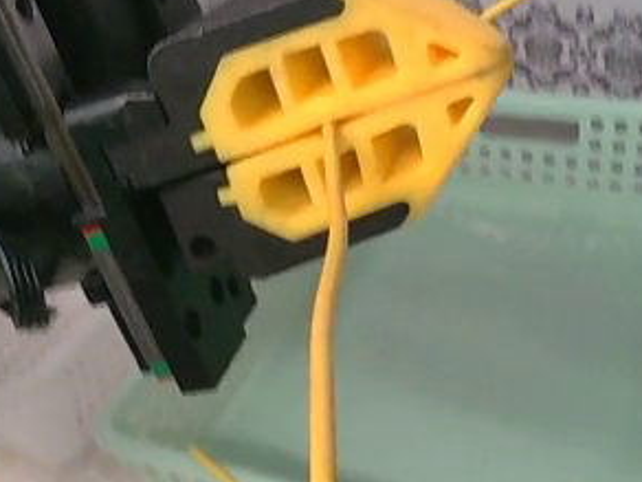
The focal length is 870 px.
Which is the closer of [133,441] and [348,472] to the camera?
[133,441]

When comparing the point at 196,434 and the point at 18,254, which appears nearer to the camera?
the point at 18,254

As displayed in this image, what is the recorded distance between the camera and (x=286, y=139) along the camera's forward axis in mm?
174

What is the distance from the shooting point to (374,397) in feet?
1.61

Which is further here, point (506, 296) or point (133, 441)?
point (506, 296)

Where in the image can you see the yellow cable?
(326, 318)

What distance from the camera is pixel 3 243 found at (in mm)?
199

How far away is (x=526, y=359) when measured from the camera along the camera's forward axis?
497 millimetres

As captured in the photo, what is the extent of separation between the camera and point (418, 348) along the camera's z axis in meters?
0.52

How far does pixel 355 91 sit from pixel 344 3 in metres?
0.02

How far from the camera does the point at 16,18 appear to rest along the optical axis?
0.17 meters

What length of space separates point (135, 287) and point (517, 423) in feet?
1.07

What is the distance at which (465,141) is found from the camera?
0.18 meters

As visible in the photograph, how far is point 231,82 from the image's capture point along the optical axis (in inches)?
6.61

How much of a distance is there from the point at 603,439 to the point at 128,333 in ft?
1.06

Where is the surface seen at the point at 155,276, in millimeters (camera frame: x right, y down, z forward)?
(-36, 8, 185)

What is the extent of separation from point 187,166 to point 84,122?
0.02 metres

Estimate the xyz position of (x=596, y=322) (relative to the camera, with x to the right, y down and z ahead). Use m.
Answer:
(0.164, 0.049, 0.511)
